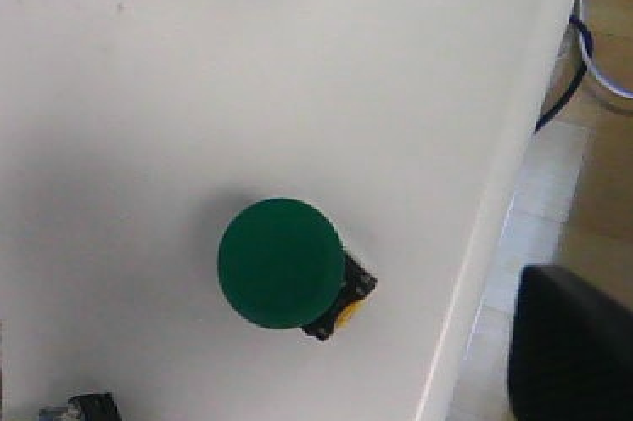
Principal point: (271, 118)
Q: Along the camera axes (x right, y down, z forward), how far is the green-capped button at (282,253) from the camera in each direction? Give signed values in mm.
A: (4, 39, 243)
